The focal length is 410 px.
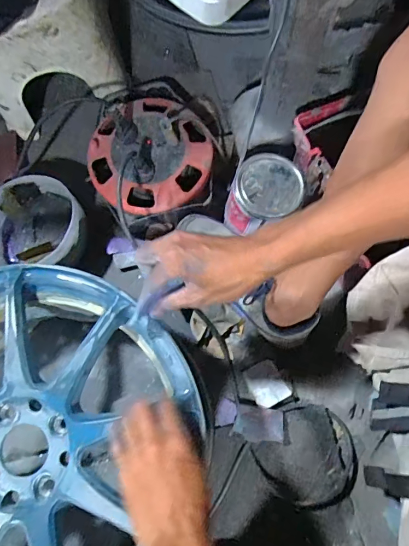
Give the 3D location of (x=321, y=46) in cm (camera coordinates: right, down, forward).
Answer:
(15.0, -29.1, 52.8)

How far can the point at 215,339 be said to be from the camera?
0.666m

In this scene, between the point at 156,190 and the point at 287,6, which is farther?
the point at 156,190

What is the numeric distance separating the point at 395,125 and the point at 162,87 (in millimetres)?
436

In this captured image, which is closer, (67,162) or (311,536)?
(311,536)

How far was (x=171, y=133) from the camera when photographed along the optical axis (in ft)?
2.021

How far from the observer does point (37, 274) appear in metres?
0.503

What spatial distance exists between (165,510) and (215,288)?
19.8 centimetres

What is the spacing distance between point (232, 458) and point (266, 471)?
55 millimetres

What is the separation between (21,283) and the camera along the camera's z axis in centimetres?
50.2

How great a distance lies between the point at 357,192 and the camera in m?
0.334

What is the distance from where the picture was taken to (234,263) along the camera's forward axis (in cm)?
38.4

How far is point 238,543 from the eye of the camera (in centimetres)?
61.3

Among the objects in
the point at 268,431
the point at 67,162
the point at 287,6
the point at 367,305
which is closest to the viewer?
the point at 287,6

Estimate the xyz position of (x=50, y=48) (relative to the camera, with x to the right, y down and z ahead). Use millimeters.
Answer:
(-220, -321, 588)

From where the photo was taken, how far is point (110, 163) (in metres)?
0.647

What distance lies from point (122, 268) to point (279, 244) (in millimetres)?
384

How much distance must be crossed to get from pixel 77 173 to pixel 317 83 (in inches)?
16.79

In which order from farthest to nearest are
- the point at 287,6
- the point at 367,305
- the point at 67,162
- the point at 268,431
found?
the point at 67,162 > the point at 268,431 > the point at 367,305 > the point at 287,6

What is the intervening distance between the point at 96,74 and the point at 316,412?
643mm

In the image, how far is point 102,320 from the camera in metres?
0.477

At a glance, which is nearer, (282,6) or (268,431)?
(282,6)

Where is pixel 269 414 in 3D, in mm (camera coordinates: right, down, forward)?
(98, 214, 623)
